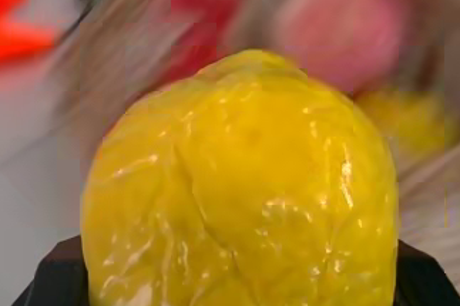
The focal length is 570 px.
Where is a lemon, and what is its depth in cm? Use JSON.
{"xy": [239, 292], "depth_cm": 6.4}
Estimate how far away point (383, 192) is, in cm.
7.1
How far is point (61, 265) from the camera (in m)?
0.077
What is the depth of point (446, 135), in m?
0.245
